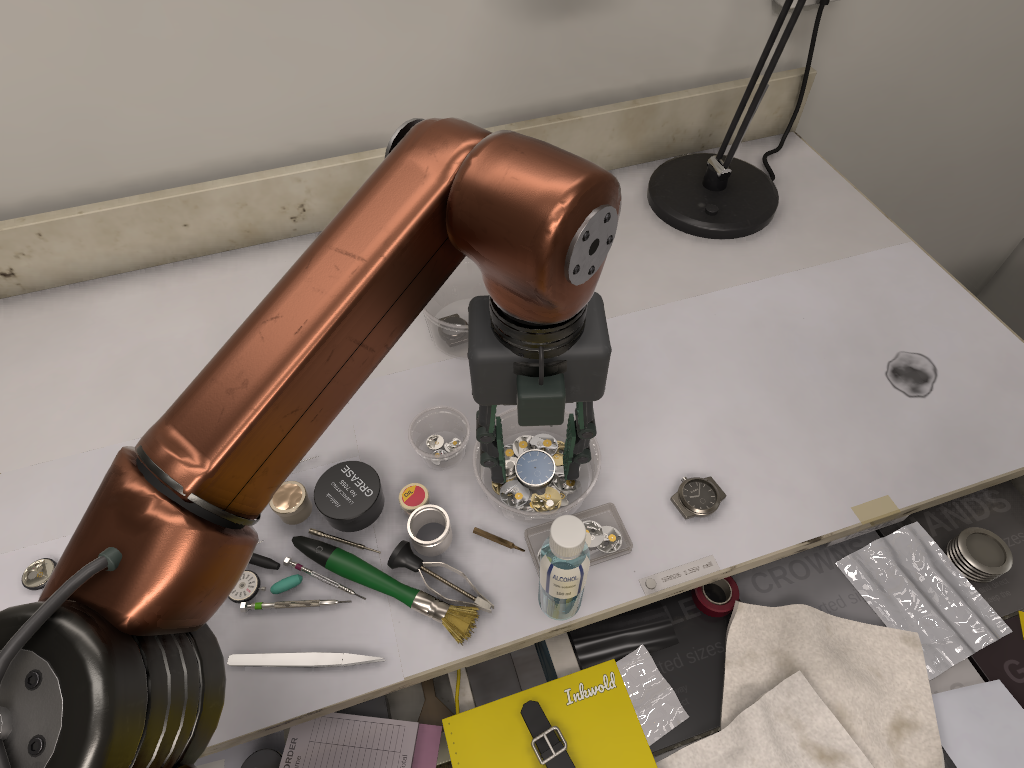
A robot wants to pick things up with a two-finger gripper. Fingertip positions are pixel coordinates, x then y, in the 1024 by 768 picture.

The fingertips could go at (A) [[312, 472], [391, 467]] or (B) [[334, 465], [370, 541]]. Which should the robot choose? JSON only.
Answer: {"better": "B", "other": "slips"}

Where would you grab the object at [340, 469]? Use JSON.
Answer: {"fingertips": [[315, 516], [387, 482]]}

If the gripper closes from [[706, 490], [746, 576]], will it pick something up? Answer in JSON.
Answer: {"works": false, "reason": "finger_hits_object"}

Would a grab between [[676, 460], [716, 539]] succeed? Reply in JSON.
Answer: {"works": true}

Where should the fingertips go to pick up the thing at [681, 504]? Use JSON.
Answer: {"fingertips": [[688, 468], [708, 529]]}

